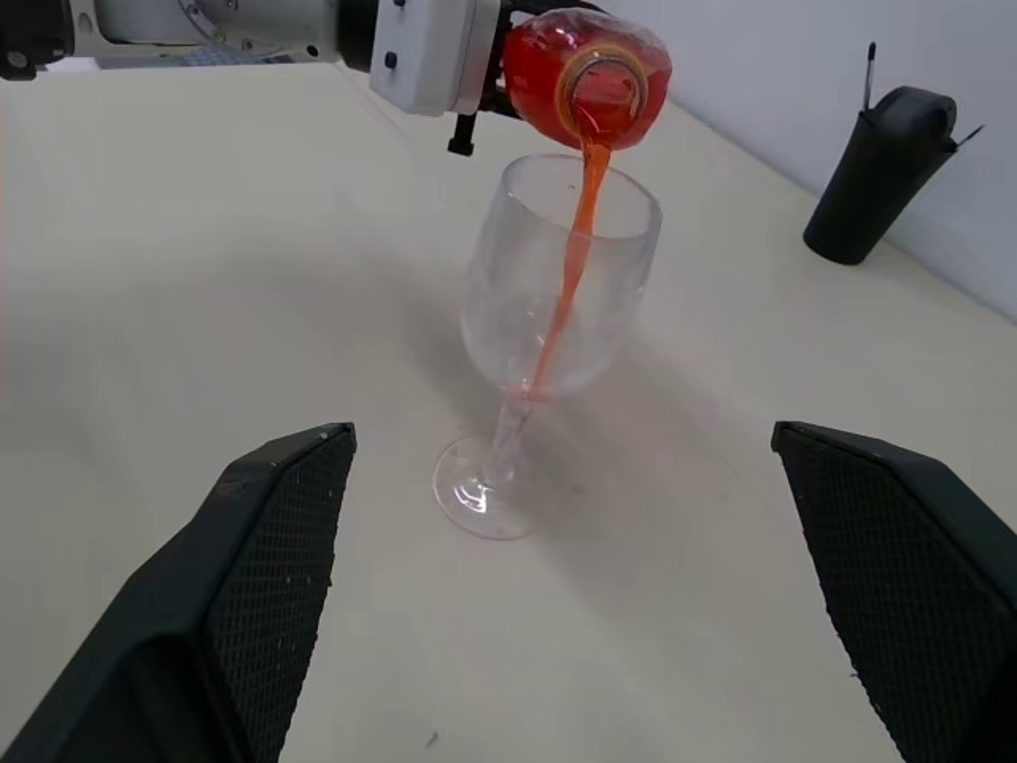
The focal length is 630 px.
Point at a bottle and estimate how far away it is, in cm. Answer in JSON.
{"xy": [588, 75], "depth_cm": 20.8}
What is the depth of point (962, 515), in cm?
6.8
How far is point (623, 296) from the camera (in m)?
0.224
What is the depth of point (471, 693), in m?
0.259
